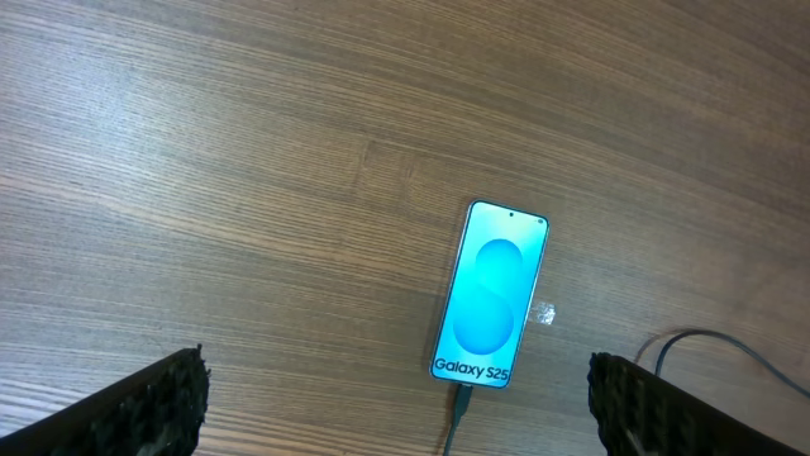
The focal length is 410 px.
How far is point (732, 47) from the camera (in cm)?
37.1
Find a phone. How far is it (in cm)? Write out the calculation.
Pixel: (504, 234)
Edges: (469, 383), (511, 208)
Size in pixels = √((511 − 469)² + (383 − 208)²) = 180 px
Actual size ≈ 14.5 cm
Depth = focal length × actual size / size in pixels = 410 × 14.5 / 180 = 33.0 cm
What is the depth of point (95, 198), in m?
0.275
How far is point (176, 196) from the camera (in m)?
0.285
